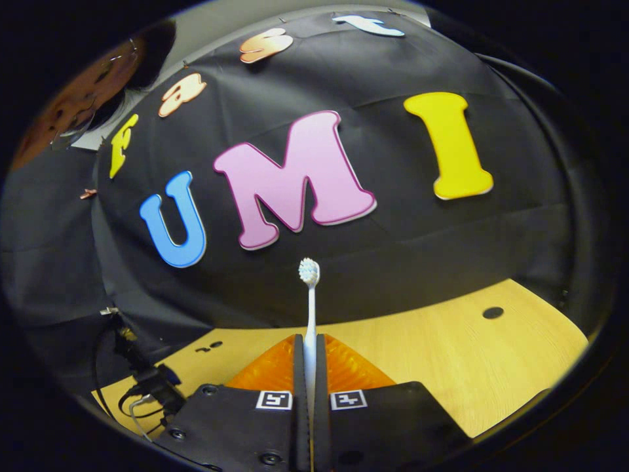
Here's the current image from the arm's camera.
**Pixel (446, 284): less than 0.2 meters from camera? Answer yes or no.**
no

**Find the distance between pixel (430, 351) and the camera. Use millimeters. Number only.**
303

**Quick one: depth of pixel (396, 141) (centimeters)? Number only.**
39.4

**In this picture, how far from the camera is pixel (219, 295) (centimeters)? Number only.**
63.5

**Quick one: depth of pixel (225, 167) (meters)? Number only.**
0.493

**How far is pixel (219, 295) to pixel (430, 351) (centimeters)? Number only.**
63.9

